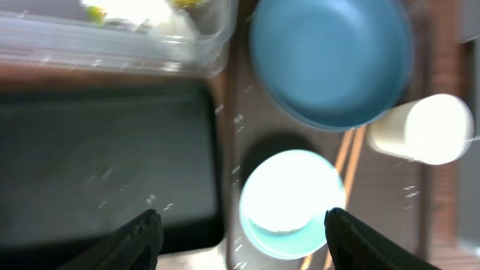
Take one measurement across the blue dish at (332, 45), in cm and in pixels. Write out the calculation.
Real size ≈ 19.9 cm
Edges: (253, 65), (412, 65)
Size in pixels = 412 - 253 = 159 px
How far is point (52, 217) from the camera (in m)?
0.273
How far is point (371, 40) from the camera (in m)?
0.325
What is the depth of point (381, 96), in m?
0.305
